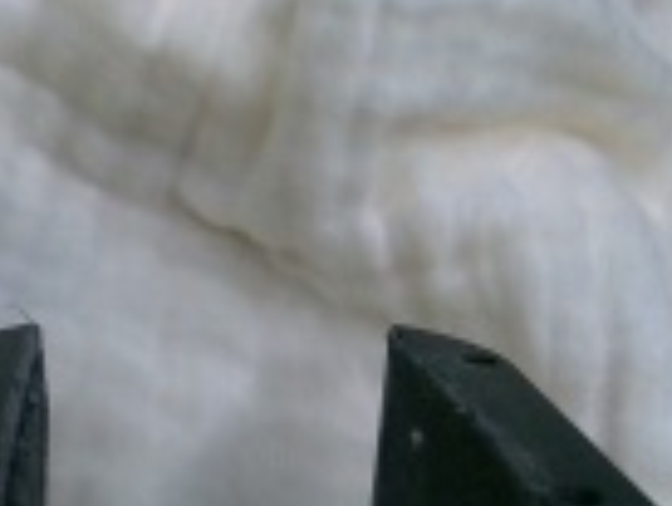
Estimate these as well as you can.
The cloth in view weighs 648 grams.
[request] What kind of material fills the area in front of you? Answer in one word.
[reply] Fabric
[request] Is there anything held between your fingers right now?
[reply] No, nothing is held.
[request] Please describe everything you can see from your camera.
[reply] I see a pale, off-white cloth with soft folds and creases filling the view. Two dark gripper fingers reach in from the bottom, one at the left edge and one right of centre. No other objects are visible.
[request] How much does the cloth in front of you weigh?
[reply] 648 grams
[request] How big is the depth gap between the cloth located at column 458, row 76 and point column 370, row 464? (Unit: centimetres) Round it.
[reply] 3 centimetres
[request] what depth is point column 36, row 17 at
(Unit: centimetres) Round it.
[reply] 12 centimetres
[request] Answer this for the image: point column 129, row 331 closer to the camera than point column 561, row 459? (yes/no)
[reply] No
